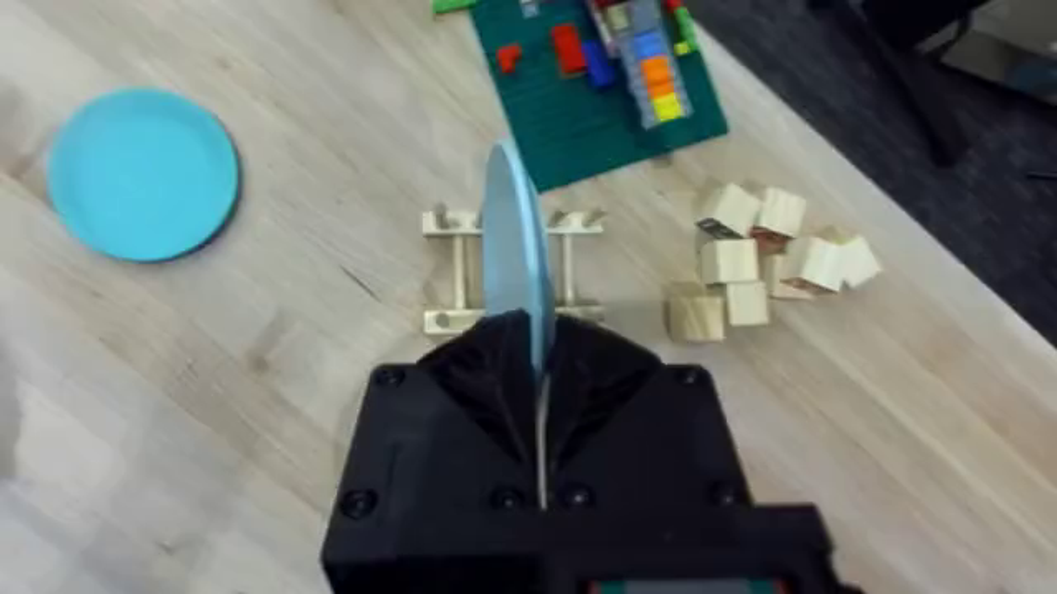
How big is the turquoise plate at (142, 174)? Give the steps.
Actual span ≈ 11.7 cm
Edge pixels: (143, 88), (143, 263)
Span in pixels = 263 − 88 = 175 px
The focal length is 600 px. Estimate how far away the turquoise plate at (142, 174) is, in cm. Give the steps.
Depth = focal length × actual span / span in pixels = 600 × 11.7 / 175 = 40.1 cm
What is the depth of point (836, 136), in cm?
150.7
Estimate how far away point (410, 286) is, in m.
0.42
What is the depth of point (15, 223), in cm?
39.0
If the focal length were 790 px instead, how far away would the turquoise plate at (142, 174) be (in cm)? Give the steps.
Depth = focal length × actual span / span in pixels = 790 × 11.7 / 175 = 52.8 cm
